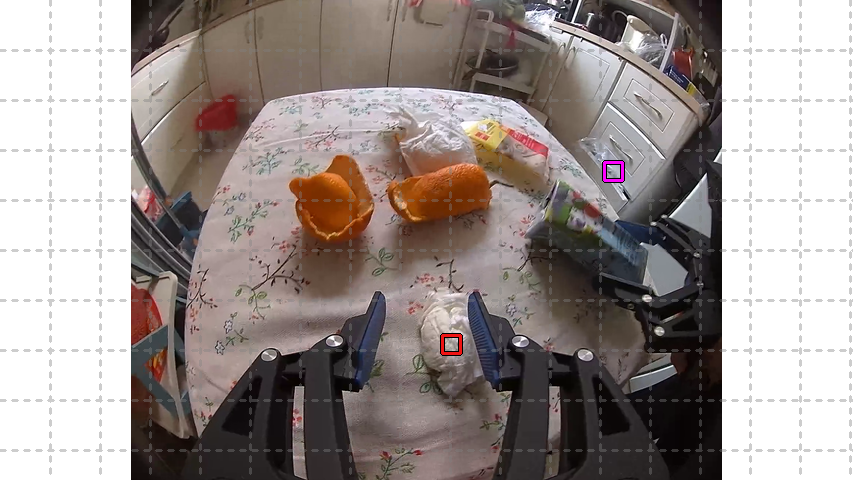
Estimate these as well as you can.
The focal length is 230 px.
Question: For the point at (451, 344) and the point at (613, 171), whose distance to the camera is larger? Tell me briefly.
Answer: The point at (613, 171), it's more distant.

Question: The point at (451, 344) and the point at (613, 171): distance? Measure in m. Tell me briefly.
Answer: Estimated: 0.889 meters.

